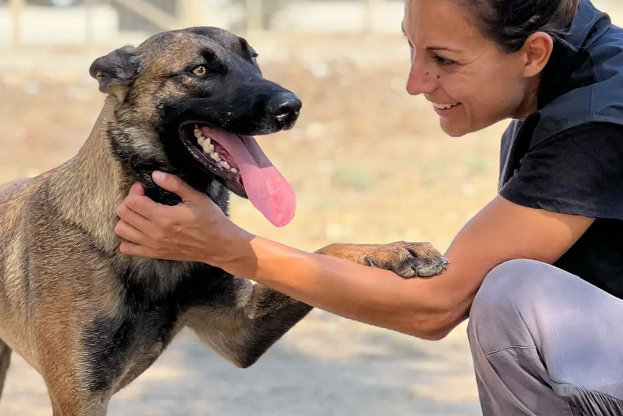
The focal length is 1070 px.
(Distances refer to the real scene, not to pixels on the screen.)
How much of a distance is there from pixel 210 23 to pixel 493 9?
12398 mm

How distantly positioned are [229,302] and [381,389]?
5.43 ft

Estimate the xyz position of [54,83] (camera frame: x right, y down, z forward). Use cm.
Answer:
(-281, -136, 1170)

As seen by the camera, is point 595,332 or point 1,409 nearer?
point 595,332

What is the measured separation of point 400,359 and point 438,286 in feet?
8.18

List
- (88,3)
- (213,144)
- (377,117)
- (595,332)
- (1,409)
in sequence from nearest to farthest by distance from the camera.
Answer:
(595,332) < (213,144) < (1,409) < (377,117) < (88,3)

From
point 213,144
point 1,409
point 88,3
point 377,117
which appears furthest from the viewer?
point 88,3

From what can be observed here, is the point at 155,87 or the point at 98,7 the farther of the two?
the point at 98,7

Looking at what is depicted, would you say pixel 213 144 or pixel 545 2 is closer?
pixel 545 2

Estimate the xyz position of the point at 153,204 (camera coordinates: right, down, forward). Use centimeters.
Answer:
(-42, -1, 283)

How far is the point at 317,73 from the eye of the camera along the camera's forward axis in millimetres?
11955

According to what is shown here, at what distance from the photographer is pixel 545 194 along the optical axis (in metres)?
2.53

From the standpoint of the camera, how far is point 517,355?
258 centimetres

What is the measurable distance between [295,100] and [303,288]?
22.8 inches

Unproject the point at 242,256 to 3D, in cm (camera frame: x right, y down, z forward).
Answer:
(-18, 12, 275)

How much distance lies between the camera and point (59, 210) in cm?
327

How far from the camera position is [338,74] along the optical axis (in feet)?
39.2

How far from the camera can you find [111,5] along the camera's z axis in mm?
15104

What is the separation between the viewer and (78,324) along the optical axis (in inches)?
121

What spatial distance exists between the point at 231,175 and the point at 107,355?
0.63 metres

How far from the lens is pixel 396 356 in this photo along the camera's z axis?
5223 mm

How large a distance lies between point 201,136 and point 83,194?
1.33 ft

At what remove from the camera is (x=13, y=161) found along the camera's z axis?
9.09 m
